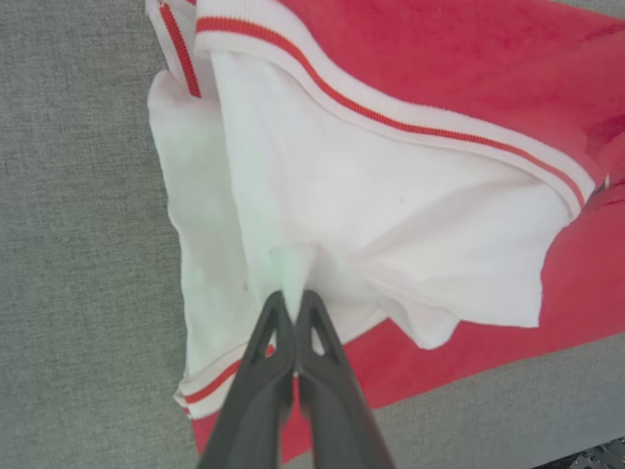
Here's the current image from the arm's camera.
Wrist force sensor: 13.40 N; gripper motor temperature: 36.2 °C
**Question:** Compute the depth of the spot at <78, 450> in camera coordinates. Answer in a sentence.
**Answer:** The spot at <78, 450> appears at a camera distance of 15.3 centimeters.

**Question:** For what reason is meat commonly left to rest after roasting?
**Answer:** Resting allows the juices to redistribute, so that less liquid is lost when the meat is carved.

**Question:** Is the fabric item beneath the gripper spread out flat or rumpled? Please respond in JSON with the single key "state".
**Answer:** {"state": "rumpled"}

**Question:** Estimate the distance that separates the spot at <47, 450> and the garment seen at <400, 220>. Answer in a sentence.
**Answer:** The spot at <47, 450> and the garment seen at <400, 220> are 15.9 centimeters apart.

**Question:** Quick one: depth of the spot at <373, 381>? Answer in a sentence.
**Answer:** The z-distance from the camera to the spot at <373, 381> is 18.1 centimeters.

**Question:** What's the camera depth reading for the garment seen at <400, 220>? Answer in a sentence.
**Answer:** Along the camera's viewing axis, the garment seen at <400, 220> is 14.3 centimeters out.

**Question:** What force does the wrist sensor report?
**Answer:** 13.40 N

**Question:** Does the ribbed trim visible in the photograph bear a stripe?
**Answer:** Yes, it does.

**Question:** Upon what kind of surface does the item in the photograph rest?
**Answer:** It rests on a grey surface with a woven, cloth-like texture.

